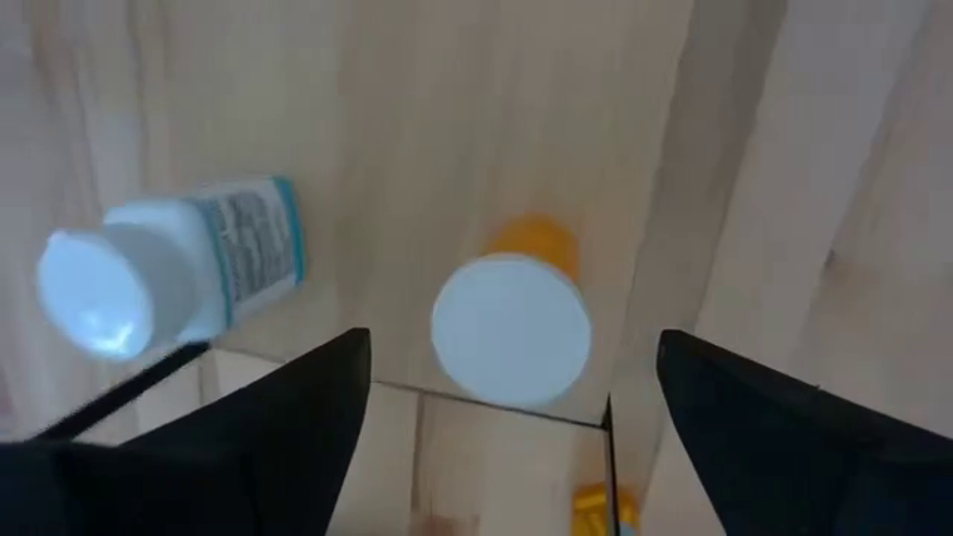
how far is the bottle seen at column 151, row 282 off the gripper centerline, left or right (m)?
left by 0.108 m
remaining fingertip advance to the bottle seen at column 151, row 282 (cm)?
3.5 cm
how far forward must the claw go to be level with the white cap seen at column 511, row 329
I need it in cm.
3.3 cm
